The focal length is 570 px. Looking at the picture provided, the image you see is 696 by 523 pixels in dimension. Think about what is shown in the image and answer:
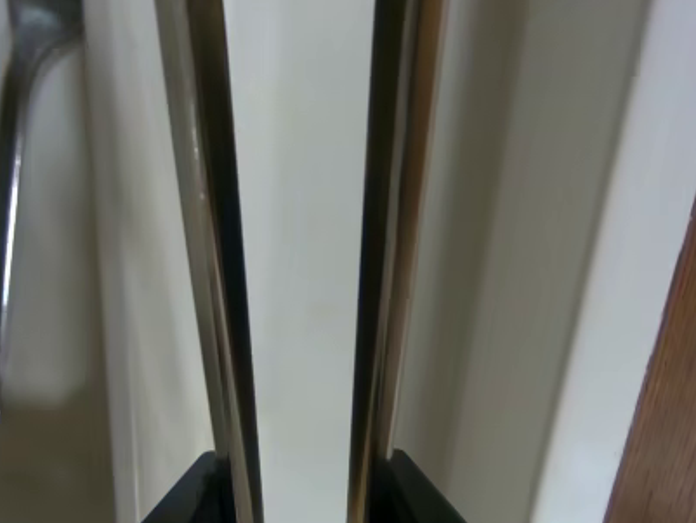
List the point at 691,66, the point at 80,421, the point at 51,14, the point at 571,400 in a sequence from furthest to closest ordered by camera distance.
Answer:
the point at 80,421
the point at 51,14
the point at 571,400
the point at 691,66

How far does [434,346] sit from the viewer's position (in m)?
0.167

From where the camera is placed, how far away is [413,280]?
0.164 meters

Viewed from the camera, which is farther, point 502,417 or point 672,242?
point 502,417

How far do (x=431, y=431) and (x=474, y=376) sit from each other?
2.5 centimetres

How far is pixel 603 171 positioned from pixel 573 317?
0.029 meters

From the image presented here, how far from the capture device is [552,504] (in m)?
0.129

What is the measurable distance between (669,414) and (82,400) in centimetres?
18.8

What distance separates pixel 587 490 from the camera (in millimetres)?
126

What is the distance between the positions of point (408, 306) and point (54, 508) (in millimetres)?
141

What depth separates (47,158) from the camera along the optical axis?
157 mm

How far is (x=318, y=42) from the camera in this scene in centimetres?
14.8

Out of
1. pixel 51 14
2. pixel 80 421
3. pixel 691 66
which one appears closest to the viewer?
pixel 691 66

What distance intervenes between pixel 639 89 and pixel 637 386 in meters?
0.058

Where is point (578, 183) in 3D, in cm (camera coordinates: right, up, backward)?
(4.6, 1.6, -11.6)

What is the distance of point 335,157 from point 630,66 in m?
0.076

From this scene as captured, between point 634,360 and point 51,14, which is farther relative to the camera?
point 51,14

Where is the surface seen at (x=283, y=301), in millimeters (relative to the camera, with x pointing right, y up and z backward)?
(-20, -12, -169)

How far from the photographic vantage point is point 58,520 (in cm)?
18.4

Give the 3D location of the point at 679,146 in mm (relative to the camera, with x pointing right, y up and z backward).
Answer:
(58, 20, -103)

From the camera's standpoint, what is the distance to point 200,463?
0.274 feet

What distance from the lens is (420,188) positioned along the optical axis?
0.513 feet

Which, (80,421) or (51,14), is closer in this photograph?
(51,14)
